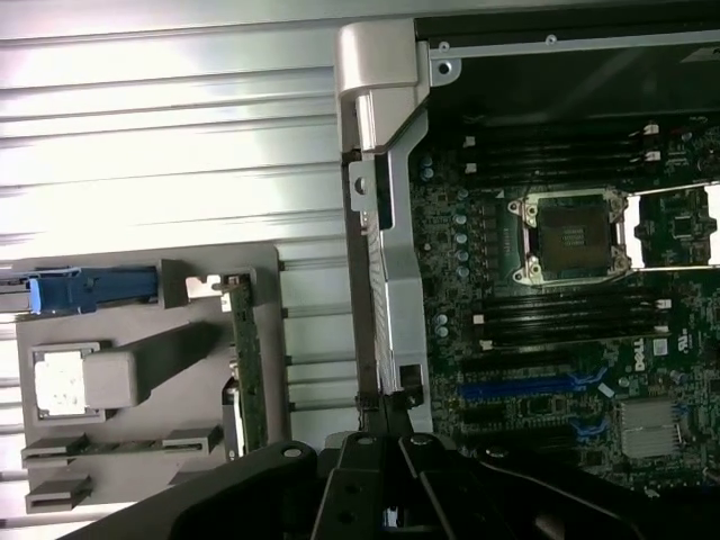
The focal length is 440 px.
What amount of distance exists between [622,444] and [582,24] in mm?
318

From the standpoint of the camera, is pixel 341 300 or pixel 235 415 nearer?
pixel 235 415

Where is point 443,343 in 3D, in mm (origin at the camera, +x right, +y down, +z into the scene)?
(68, 54, 352)

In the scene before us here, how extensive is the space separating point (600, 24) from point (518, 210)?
0.164 metres

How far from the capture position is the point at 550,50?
0.664ft

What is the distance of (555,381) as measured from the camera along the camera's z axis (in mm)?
351

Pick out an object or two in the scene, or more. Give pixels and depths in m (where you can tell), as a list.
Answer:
- motherboard (529, 388): 0.353 m
- gpu (248, 372): 0.305 m
- holder (135, 338)

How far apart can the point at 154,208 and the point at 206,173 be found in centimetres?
5.2

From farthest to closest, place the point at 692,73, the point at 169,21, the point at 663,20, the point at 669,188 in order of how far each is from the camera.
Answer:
the point at 169,21 > the point at 669,188 > the point at 692,73 > the point at 663,20

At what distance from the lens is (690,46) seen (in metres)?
0.233

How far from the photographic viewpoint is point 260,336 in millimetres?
367

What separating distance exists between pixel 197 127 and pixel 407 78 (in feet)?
0.752

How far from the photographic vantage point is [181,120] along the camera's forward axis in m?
0.364

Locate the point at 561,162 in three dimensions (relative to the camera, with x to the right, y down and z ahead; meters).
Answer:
(0.161, -0.090, 0.349)

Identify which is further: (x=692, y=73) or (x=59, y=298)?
(x=692, y=73)

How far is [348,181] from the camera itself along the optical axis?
0.350 meters

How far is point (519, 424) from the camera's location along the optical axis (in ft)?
1.169

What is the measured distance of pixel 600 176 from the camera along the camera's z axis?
13.78 inches
